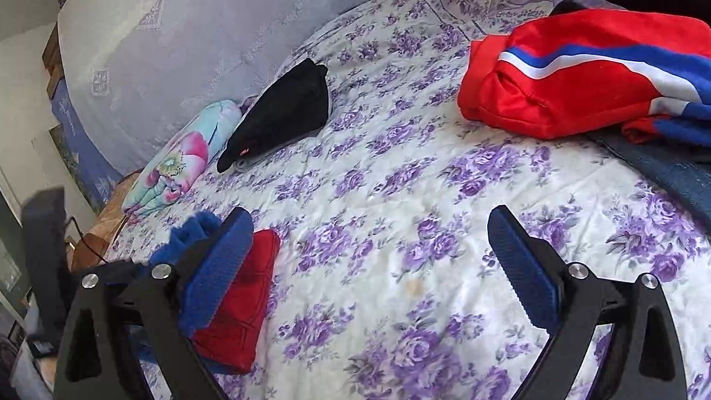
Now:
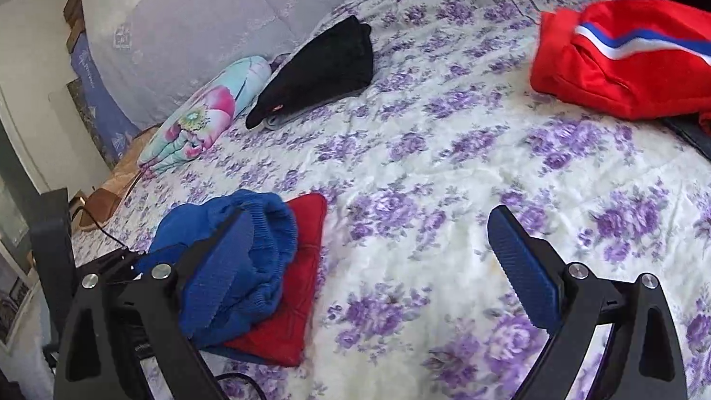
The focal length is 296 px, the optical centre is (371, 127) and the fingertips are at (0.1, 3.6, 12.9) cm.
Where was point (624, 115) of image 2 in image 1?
[542, 136]
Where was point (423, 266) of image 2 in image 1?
[352, 288]
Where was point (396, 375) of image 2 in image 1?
[325, 379]
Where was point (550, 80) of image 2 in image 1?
[475, 109]
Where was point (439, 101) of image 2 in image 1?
[381, 137]
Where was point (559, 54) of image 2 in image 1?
[480, 84]
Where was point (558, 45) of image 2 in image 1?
[481, 74]
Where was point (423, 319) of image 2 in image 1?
[347, 333]
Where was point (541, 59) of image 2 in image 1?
[465, 89]
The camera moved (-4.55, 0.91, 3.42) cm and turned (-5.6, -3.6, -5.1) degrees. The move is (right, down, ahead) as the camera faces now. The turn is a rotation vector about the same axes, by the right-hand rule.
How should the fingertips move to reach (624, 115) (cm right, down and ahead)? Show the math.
In image 1: (542, 136)
Lens distortion: too large to triangulate
Estimated depth ~ 16.8 cm
Right of the camera ~ 19.9 cm
Down from the camera ~ -0.9 cm
From the fingertips = (right, down, depth) - fingertips = (19.9, -0.9, 16.8) - (0.1, 3.6, 12.9) = (19.8, -4.5, 3.9) cm
Between the fingers? no
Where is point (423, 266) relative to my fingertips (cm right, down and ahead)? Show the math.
In image 1: (352, 288)
Lens distortion: too large to triangulate
Estimated depth ~ 17.3 cm
Right of the camera ~ 3.4 cm
Down from the camera ~ 8.9 cm
From the fingertips = (right, down, depth) - fingertips = (3.4, 8.9, 17.3) - (0.1, 3.6, 12.9) = (3.3, 5.3, 4.4) cm
Between the fingers? no
